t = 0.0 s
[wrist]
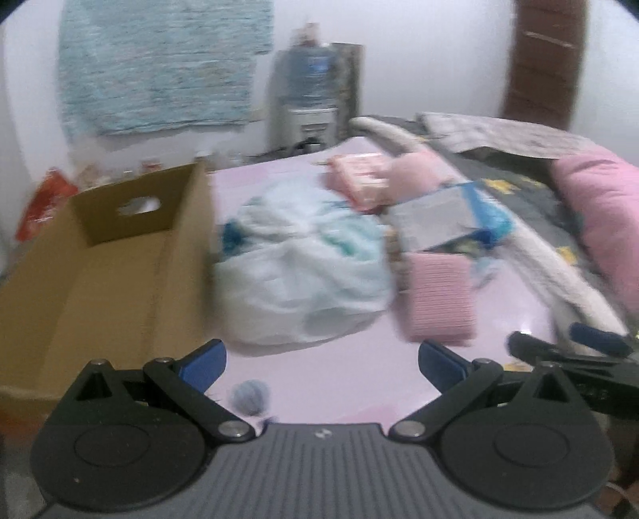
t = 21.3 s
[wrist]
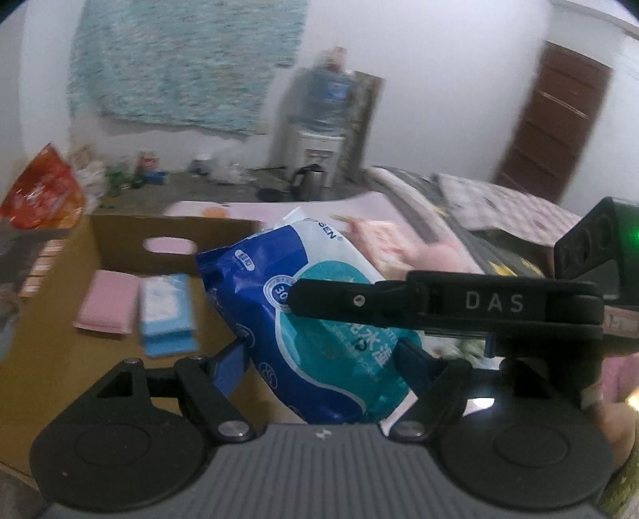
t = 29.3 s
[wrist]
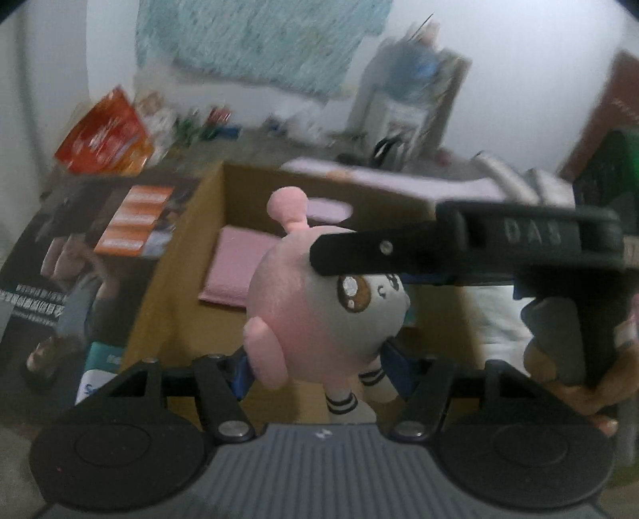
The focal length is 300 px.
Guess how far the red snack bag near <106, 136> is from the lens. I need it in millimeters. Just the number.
926
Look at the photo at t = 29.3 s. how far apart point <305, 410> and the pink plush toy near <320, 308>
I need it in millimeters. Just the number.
221
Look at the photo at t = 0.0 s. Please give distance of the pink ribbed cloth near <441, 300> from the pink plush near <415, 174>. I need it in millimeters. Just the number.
205
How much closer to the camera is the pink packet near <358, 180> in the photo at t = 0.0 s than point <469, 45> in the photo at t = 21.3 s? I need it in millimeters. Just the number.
1096
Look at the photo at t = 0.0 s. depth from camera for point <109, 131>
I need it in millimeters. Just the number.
1351
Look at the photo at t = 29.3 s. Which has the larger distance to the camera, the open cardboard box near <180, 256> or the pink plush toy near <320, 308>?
open cardboard box
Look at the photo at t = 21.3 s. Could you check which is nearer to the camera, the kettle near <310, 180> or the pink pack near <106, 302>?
pink pack
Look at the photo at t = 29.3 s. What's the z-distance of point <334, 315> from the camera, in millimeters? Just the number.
122
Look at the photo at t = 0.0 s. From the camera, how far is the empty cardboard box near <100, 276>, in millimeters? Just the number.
408
